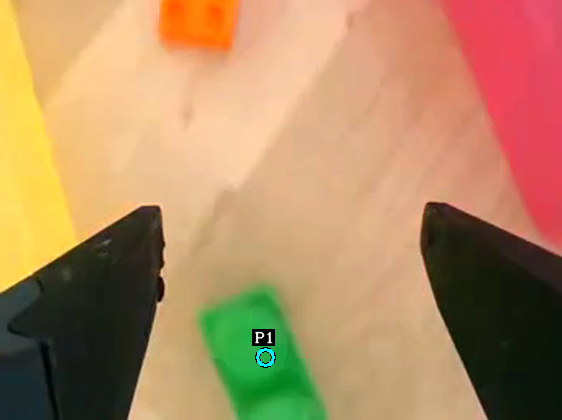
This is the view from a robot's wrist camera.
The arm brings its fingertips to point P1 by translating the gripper 0.3 centimeters left, 7.6 centimeters down and 4.5 centimeters forward.
